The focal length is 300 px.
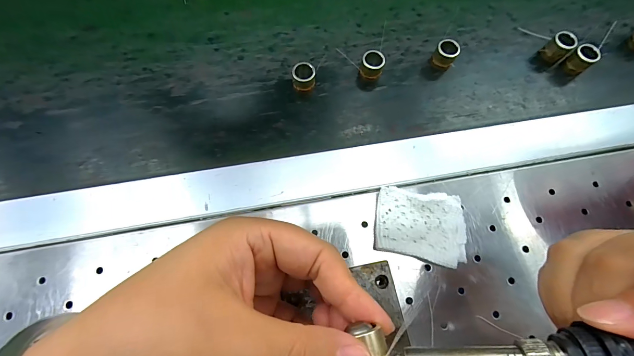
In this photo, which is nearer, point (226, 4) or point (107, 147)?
point (107, 147)

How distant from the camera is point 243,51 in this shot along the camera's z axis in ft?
0.909

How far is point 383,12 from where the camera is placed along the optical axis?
0.300m

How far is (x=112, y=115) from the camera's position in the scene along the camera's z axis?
25.2 cm

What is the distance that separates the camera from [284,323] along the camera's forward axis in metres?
0.114

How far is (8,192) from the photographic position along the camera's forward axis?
22.4cm

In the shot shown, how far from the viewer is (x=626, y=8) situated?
0.312 metres

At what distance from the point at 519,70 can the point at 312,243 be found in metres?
0.277

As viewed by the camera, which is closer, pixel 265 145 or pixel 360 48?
pixel 265 145

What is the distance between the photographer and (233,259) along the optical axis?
0.415 ft

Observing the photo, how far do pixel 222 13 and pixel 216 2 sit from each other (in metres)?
0.017

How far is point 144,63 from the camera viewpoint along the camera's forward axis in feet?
0.882

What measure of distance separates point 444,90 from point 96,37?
1.097 ft

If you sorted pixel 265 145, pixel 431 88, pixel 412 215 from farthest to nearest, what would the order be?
1. pixel 431 88
2. pixel 265 145
3. pixel 412 215

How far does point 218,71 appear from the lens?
26.9 centimetres

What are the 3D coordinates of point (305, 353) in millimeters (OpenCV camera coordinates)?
(-4, 62, 106)

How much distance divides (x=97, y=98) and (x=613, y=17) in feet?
1.671

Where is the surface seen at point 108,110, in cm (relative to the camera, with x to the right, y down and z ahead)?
(-18.3, -6.0, 25.5)

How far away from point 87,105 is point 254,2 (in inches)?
7.25

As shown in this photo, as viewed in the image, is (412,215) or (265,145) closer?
(412,215)

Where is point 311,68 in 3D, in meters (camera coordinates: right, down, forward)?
(-0.005, -0.094, 0.252)

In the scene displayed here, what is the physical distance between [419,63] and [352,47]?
0.213 feet

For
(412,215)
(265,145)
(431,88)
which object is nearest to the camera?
(412,215)
